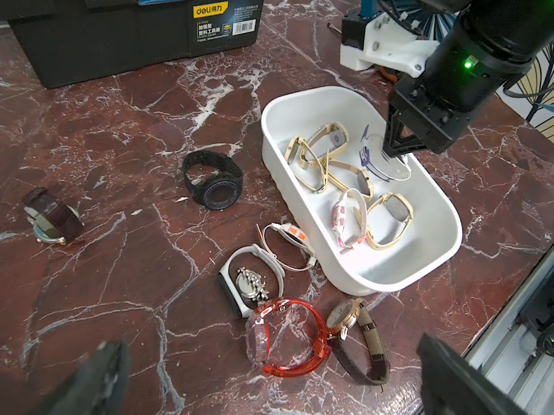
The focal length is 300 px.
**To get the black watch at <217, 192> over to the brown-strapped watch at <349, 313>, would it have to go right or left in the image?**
right

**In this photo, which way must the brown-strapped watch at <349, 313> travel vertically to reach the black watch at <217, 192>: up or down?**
up

